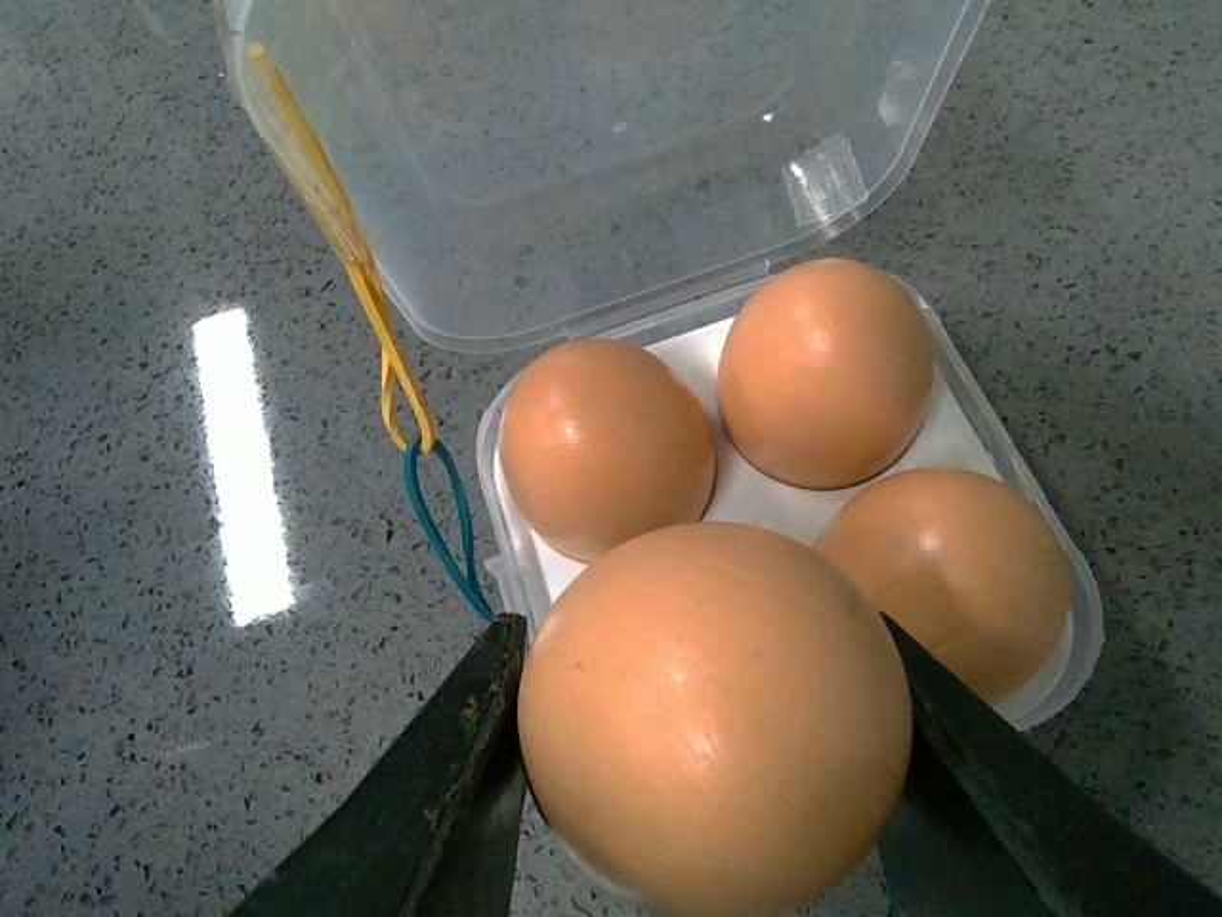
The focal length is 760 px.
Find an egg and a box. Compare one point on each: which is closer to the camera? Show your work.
Egg: pixel (715, 715), depth ≈ 6.8 cm
Box: pixel (562, 167), depth ≈ 23.7 cm
Compare the depths: 6.8 < 23.7
Closer: egg
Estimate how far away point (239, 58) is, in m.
0.08
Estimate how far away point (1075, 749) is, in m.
0.16
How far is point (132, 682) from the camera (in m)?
0.18
